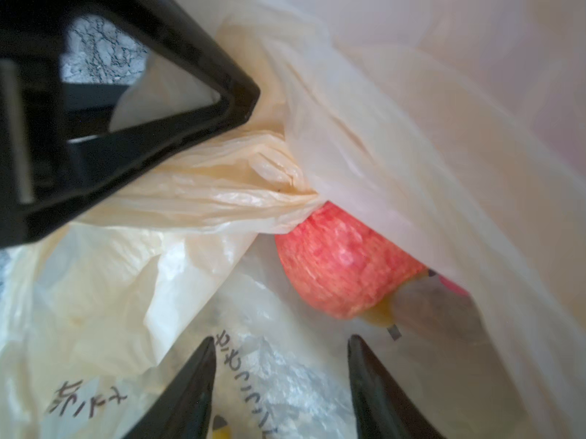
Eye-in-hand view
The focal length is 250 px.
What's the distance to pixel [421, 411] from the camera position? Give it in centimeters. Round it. 14 centimeters.
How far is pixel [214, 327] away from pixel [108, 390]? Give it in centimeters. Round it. 8 centimeters.
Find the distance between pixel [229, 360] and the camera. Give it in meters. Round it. 0.15 meters.
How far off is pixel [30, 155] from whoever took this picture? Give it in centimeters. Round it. 6 centimeters.
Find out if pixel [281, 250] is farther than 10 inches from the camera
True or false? False.
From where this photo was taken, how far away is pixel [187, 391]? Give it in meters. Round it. 0.07 meters.
